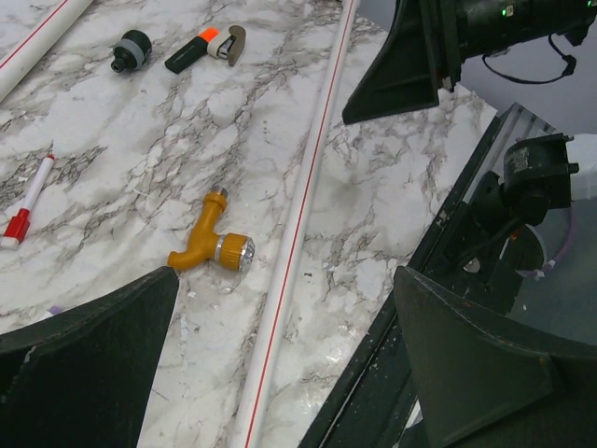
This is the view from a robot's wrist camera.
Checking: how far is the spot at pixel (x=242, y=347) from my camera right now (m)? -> Roughly 0.372 meters.
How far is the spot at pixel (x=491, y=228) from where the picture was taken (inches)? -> Roughly 19.8 inches.
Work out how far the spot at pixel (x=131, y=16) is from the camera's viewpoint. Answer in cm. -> Roughly 54.3 centimeters.
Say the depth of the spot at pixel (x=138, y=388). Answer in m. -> Roughly 0.115 meters.
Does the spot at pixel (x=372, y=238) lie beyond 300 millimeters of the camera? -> Yes.
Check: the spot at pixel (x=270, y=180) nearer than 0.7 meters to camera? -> Yes.
